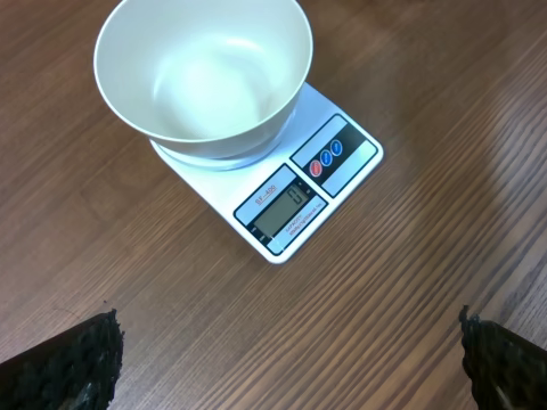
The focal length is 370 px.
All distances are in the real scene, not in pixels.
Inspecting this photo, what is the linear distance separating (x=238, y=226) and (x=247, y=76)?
5.52 inches

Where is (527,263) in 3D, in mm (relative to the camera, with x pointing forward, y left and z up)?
(317, -230, -53)

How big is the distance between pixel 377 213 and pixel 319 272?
7.8cm

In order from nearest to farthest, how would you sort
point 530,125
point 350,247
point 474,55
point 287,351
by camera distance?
point 287,351 → point 350,247 → point 530,125 → point 474,55

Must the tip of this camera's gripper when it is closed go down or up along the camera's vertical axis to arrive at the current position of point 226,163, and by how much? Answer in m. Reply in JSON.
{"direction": "up", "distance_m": 0.070}

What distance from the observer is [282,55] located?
330mm

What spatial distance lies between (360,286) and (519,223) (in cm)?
16.3

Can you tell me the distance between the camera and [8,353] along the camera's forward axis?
324 mm

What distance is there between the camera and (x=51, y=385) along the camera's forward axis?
0.074 metres

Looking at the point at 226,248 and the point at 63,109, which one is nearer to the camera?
the point at 226,248

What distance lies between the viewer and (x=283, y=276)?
12.91 inches

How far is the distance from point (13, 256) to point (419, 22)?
48.2cm

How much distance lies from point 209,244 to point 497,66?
35.9 cm

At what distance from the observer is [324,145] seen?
343 millimetres

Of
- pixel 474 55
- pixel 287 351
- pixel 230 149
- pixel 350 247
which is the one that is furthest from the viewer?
pixel 474 55

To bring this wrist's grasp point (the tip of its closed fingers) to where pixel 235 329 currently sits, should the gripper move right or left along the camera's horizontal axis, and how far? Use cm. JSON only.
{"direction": "left", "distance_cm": 3.8}

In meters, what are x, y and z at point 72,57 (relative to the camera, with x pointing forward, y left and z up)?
(0.421, 0.220, 0.162)

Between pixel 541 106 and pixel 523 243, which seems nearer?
pixel 523 243

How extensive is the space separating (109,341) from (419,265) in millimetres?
287

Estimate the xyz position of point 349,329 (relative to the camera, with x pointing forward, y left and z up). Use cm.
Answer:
(31.0, -6.5, -10.6)

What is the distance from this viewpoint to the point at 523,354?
0.235 feet

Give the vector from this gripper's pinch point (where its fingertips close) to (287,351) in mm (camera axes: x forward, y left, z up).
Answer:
(213, -6, -89)

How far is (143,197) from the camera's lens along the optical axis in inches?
14.23

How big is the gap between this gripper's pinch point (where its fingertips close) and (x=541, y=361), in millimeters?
54

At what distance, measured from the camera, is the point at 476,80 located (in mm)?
381

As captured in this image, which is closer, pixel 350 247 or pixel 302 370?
pixel 302 370

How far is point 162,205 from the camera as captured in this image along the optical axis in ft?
1.173
